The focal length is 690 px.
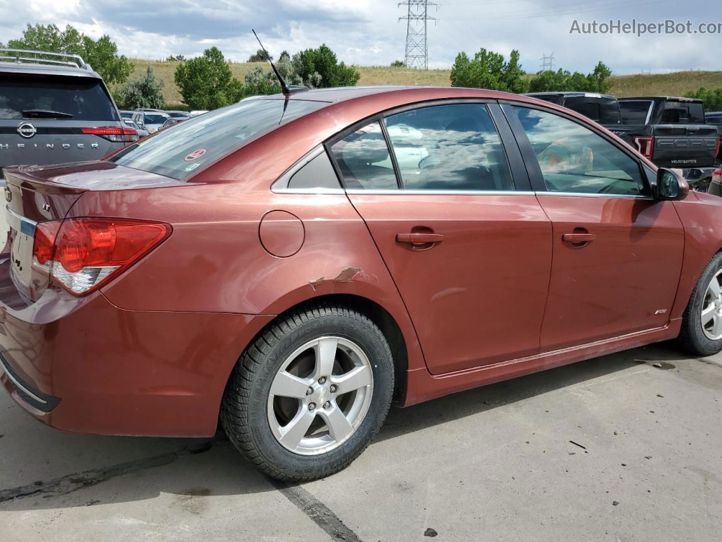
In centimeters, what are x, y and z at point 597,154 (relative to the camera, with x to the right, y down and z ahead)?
(131, -64, 378)

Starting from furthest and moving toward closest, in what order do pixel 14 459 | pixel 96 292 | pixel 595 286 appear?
1. pixel 595 286
2. pixel 14 459
3. pixel 96 292

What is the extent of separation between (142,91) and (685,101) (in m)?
53.9

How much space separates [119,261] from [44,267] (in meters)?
0.33

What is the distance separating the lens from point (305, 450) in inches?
110

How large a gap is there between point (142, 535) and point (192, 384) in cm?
56

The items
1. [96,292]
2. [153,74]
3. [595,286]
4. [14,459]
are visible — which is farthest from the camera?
[153,74]

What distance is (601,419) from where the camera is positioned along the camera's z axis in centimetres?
353

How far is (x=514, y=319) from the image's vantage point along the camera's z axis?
329 centimetres

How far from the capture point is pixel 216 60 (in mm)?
55892

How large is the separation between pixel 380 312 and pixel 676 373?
2369 millimetres

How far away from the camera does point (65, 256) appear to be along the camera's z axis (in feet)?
7.78

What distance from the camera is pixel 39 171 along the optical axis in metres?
3.03

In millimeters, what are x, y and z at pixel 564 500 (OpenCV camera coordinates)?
(821, 926, 2749)

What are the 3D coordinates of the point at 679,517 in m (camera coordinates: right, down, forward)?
(1.25, 0.97, 2.66)

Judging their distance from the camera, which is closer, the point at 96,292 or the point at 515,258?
the point at 96,292

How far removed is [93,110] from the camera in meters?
5.62

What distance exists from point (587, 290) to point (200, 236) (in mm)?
2083

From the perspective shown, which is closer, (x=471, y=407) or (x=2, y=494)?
(x=2, y=494)

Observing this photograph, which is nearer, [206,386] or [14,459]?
[206,386]

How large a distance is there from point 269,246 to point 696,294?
9.85 ft

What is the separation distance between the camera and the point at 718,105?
163 ft

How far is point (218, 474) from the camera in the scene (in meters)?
2.89
